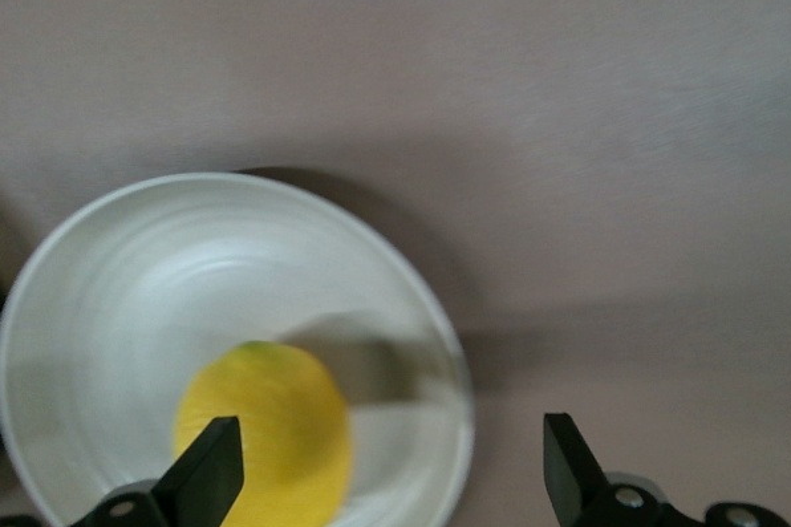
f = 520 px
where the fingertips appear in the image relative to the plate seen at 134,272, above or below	below
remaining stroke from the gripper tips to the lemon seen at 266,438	1.4 centimeters
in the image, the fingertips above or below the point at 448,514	above
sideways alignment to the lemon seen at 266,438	left: 4.6 centimeters
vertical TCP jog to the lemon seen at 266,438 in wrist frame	down: 1.3 centimeters
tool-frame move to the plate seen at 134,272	left: 11.3 centimeters, then up: 3.7 centimeters, then forward: 5.8 centimeters
